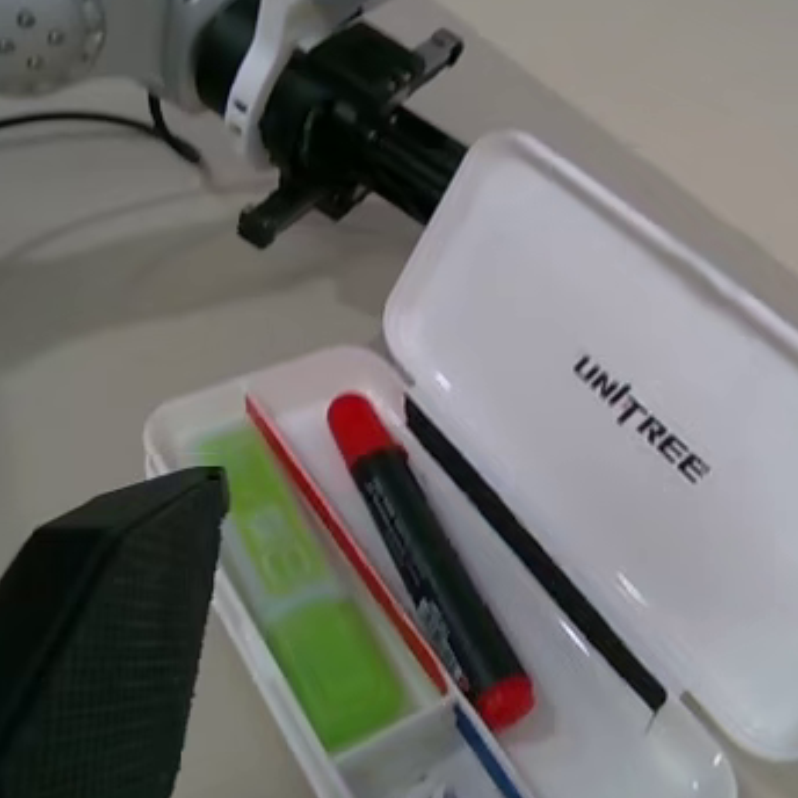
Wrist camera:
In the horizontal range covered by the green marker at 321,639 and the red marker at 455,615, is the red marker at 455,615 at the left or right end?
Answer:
Right
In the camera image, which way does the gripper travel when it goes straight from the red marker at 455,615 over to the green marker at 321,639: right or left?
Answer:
Left
